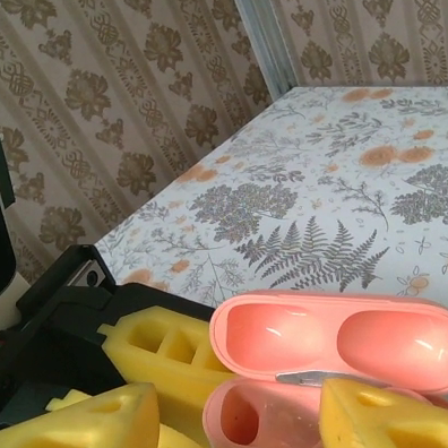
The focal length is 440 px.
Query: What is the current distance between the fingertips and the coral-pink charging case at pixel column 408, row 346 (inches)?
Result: It measures 1.5 in.
